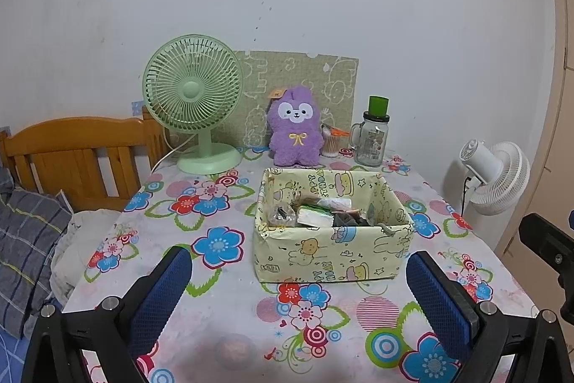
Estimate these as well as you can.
**Would pulling the green lid toward the green desk fan mean dragging it to the right in the image?**
no

**Which object has less sideways clearance from the picture's right border, the green lid or the green desk fan?**
the green lid

